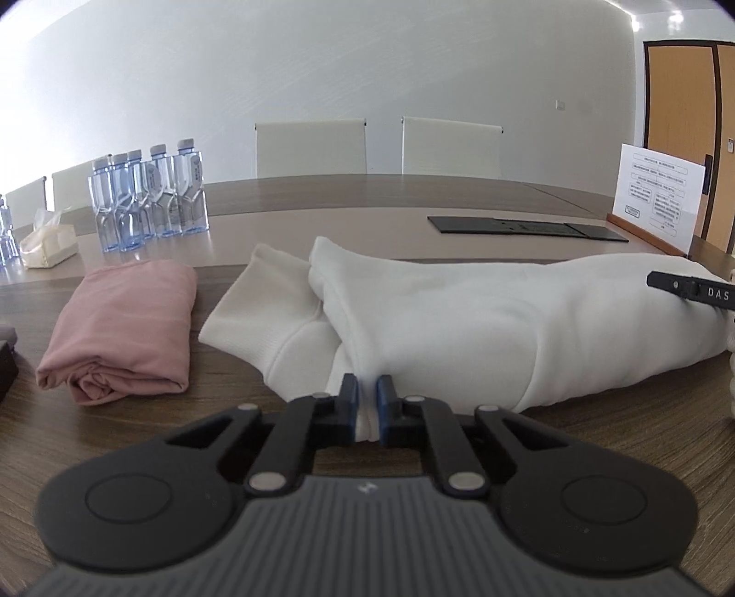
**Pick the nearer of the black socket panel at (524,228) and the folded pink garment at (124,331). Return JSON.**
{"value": "folded pink garment"}

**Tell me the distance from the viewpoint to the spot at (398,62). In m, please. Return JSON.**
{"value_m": 1.841}

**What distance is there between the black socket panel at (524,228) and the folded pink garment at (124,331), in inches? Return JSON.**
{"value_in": 22.9}

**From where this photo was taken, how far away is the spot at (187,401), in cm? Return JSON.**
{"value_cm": 19.3}

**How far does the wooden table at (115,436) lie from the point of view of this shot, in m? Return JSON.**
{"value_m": 0.157}

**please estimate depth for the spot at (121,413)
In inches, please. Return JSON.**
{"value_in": 6.9}

